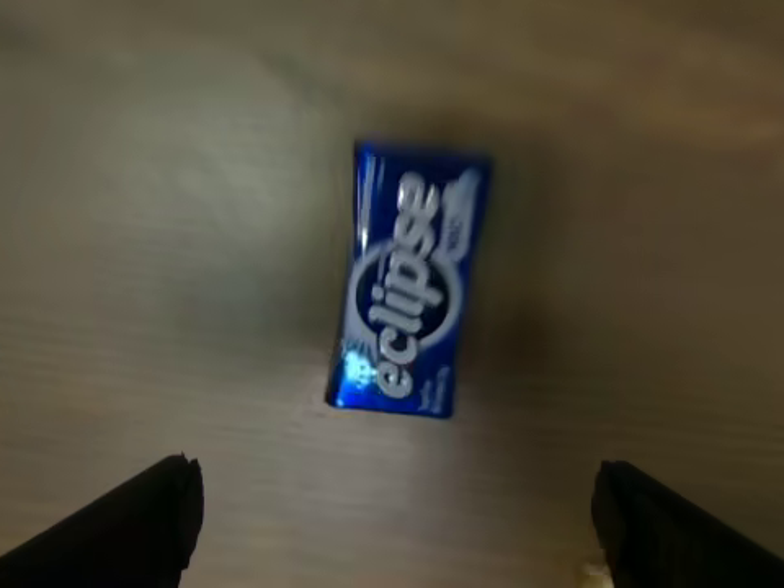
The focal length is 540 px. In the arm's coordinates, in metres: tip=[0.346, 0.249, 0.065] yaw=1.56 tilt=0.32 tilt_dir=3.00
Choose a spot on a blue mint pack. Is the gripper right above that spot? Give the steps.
Blue mint pack: pixel (410, 280)
Spot straight below the gripper: (399, 373)
Gap right in the image ~ 0.003 m
Gap up in the image ~ 0.026 m
Image right, in the arm's axes = (cos(yaw), sin(yaw)) = (cos(1.56), sin(1.56)) = (0.011, 1.000)
Image up, in the arm's axes = (-sin(yaw), cos(yaw)) = (-1.000, 0.011)
Move = gap right * image right + gap up * image up = 0.003 * (0.011, 1.000) + 0.026 * (-1.000, 0.011) = (-0.026, 0.003) m
Goal = tip + move = (0.346, 0.249) + (-0.026, 0.003) = (0.320, 0.252) m
Length of the move = sqrt((-0.026)**2 + 0.003**2) = 0.026 m
Lined up (within 0.02 m)? 0.026 >= 0.02, so no
